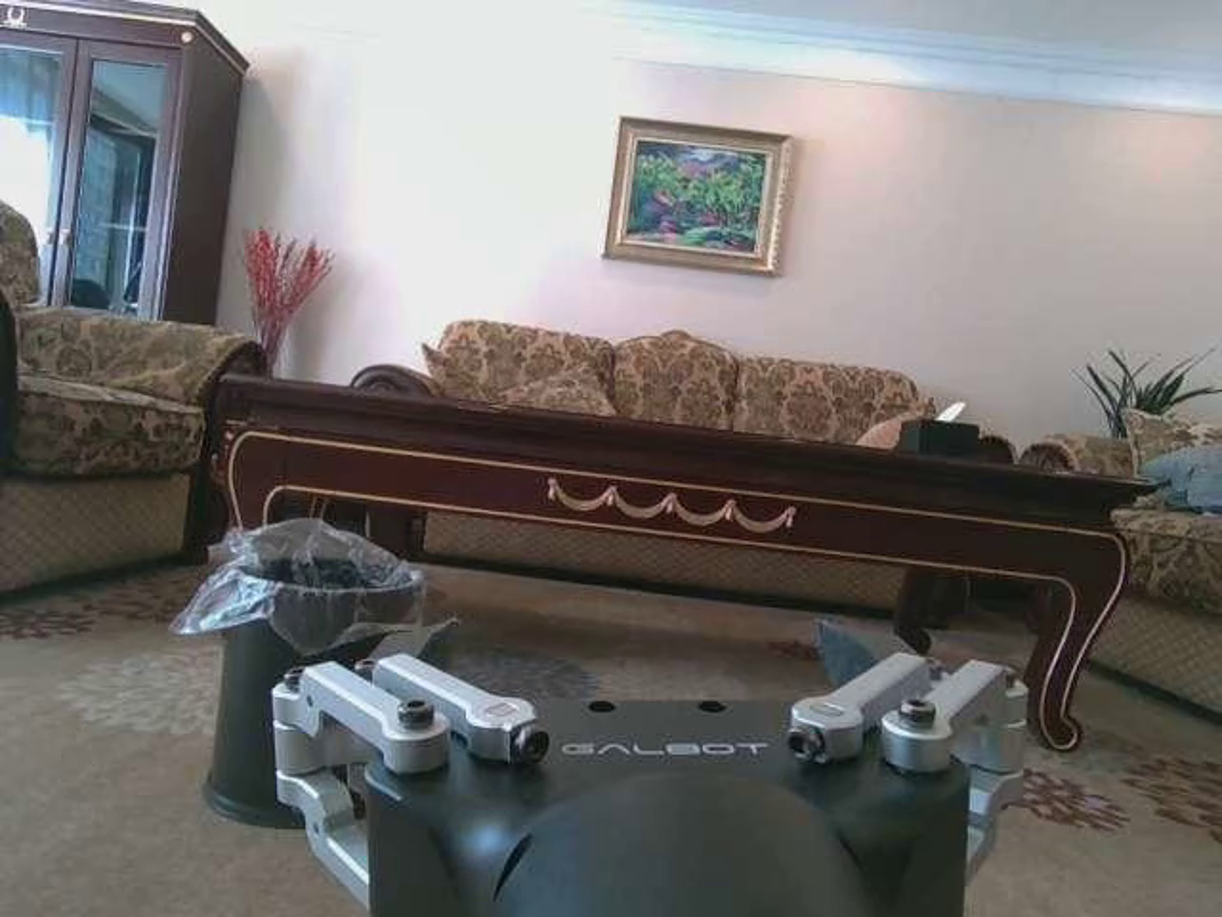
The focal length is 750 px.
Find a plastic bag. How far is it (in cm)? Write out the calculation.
Location: (298, 591)
Opposite edges: (216, 571), (423, 606)
Size in the image = √((423 − 216)² + (606 − 571)²) = 210 px
Physical size ≈ 23.3 cm
Distance from the camera = focal length × physical size / size in the image = 750 × 23.3 / 210 = 83.2 cm
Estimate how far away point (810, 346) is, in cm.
345.8
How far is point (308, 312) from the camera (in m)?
3.539
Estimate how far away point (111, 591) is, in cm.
170.9
